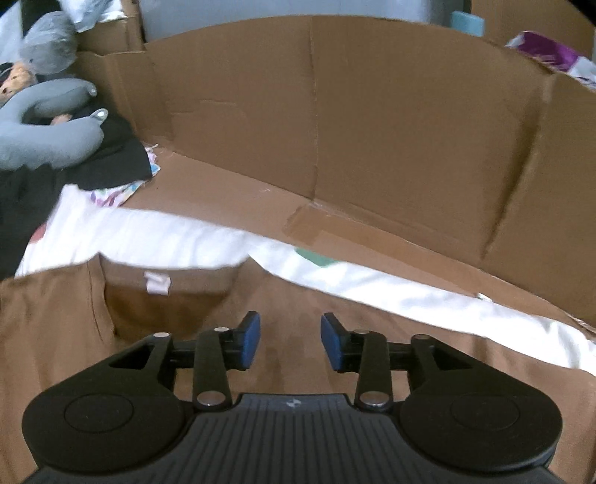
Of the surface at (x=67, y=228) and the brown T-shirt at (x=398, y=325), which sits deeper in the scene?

The surface at (x=67, y=228).

